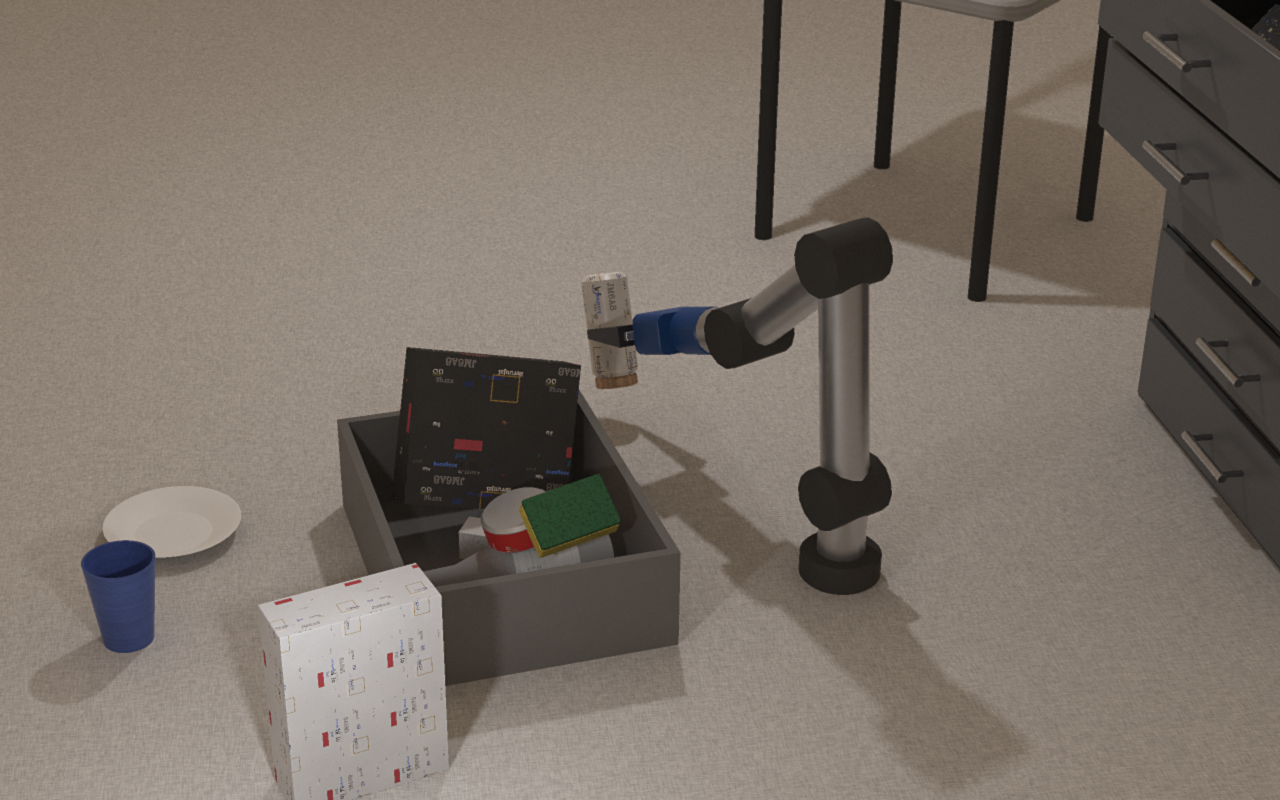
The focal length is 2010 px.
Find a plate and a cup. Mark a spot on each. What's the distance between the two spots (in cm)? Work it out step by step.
Plate: pixel (174, 519), depth ≈ 242.6 cm
Cup: pixel (122, 593), depth ≈ 214.3 cm
Offset across the image ≈ 6.3 cm
Depth offset = 242.6 - 214.3 = 28.3 cm
Straight-line distance = √(offset across the image² + depth offset²) = √(6.3² + 28.3²) = 29.0 cm
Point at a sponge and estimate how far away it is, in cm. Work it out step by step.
Location: (569, 515)
Edges: (527, 530), (611, 500)
Size in the image = √((611 - 527)² + (530 - 500)²) = 89 px
Actual size ≈ 10.1 cm
Distance from the camera = focal length · actual size / size in the image = 2010 · 10.1 / 89 = 228.1 cm
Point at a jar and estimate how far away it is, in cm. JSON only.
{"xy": [604, 314], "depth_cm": 258.0}
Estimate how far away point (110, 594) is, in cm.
214.2
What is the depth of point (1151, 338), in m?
2.656
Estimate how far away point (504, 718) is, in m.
2.093
